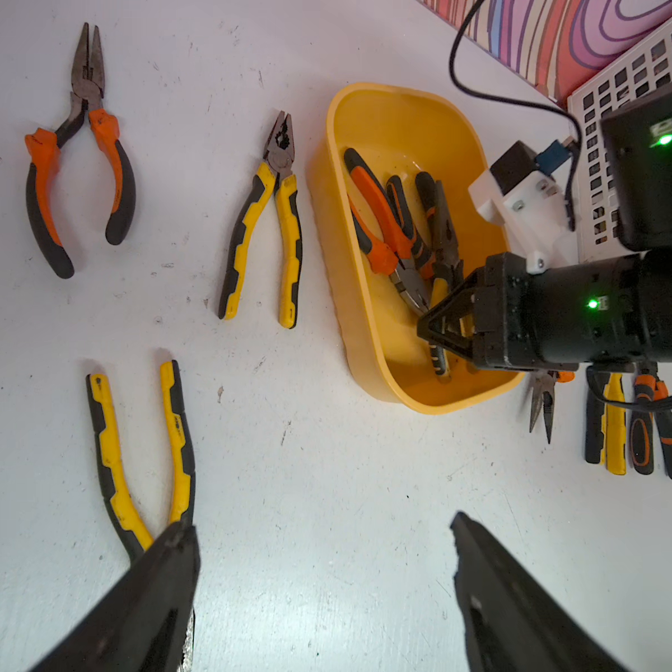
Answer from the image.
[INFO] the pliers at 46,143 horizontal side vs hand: left
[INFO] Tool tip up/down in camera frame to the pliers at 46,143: up
